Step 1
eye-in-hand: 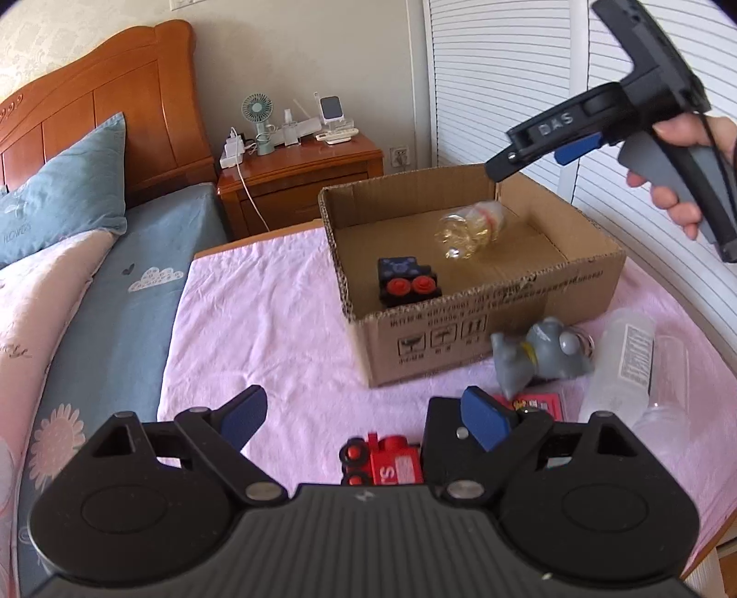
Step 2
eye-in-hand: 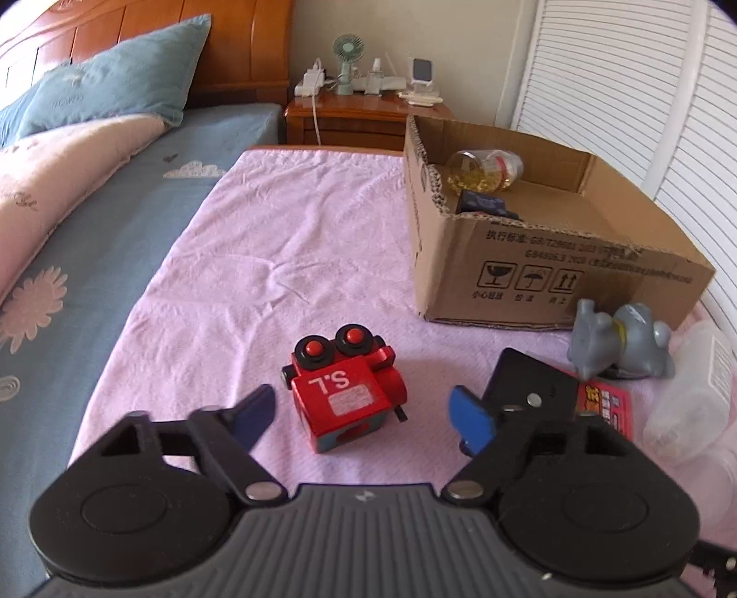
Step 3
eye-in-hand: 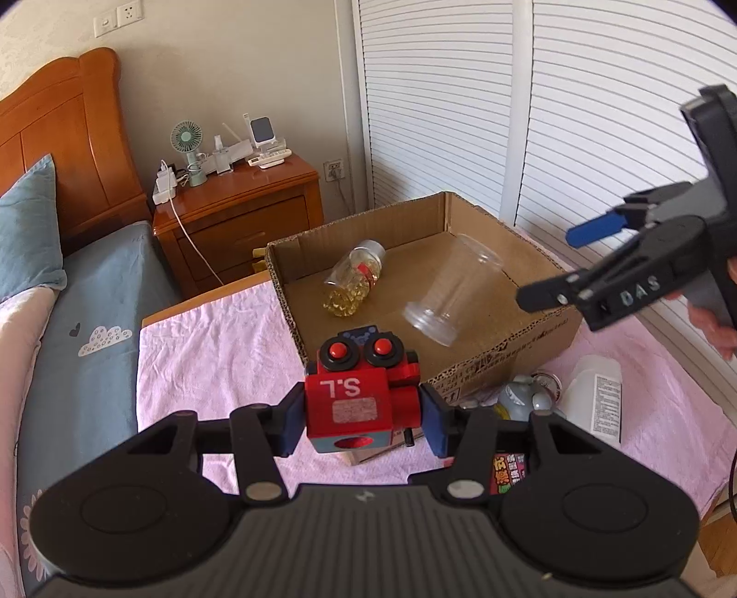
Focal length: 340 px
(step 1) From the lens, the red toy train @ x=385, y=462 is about nineteen centimetres away.
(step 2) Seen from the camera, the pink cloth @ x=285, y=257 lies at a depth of twenty-four centimetres.
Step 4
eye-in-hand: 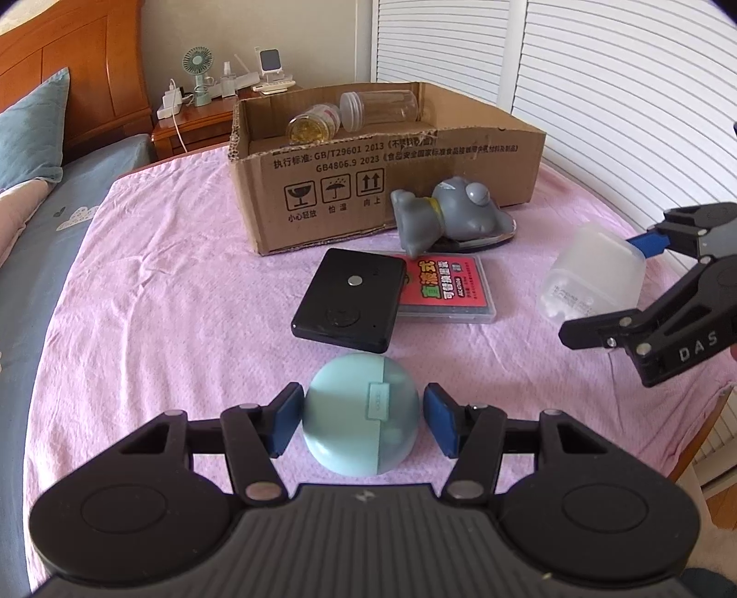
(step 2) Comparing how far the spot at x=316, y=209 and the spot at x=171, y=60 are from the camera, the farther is the spot at x=171, y=60.
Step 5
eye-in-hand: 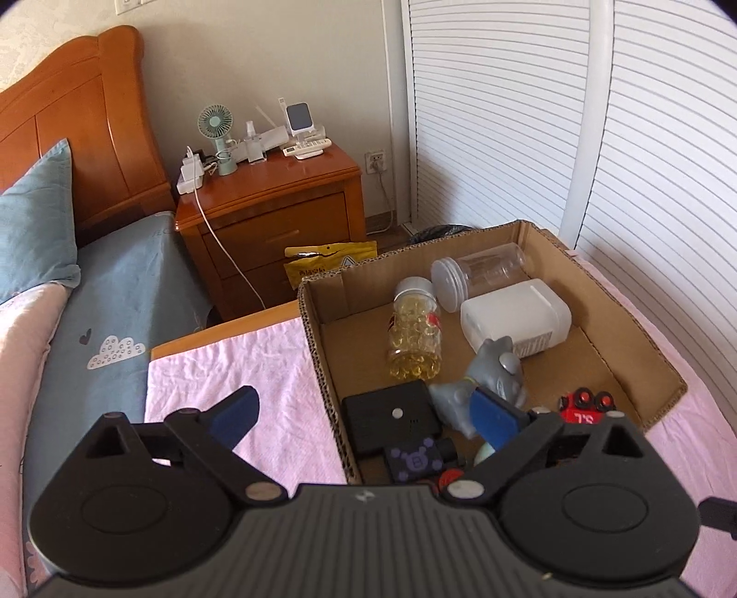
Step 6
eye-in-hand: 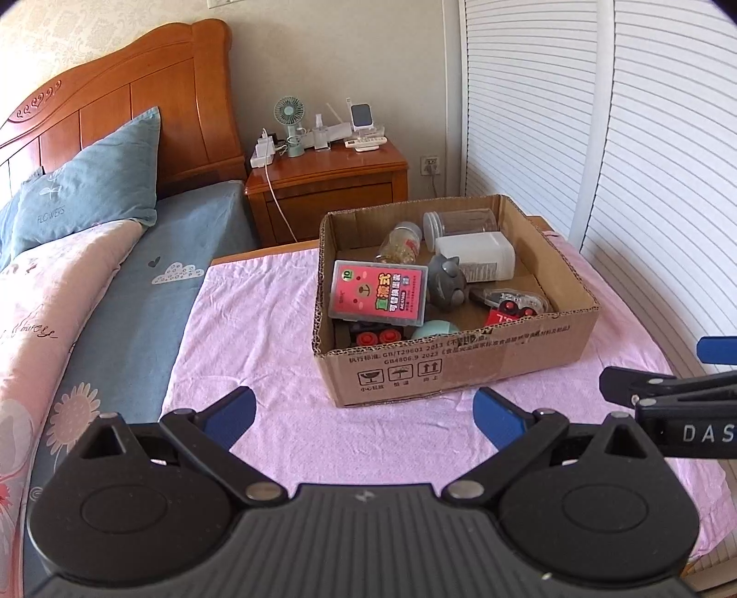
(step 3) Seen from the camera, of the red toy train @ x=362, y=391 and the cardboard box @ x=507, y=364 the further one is the cardboard box.
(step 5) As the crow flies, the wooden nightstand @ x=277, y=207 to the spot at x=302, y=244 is thirteen centimetres.
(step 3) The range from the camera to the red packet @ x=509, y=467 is twenty-three centimetres.
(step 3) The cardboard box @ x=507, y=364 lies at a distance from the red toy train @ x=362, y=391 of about sixteen centimetres.
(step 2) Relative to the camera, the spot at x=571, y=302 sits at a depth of nineteen centimetres.
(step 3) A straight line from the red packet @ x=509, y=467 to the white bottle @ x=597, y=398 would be nine centimetres long.
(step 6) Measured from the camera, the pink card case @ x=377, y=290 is thirty-one centimetres away.
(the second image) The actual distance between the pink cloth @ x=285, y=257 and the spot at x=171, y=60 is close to eighty-nine centimetres.
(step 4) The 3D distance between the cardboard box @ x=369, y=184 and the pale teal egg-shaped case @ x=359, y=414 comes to sixteen centimetres.
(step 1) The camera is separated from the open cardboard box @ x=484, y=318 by twenty-four centimetres.
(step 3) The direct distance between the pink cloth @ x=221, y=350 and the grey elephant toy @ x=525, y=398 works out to thirty centimetres.
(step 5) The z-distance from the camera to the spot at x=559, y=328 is twenty-six centimetres.
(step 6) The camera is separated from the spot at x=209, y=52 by seventy-nine centimetres.
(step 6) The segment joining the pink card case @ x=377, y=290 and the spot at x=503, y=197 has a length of twenty-six centimetres.
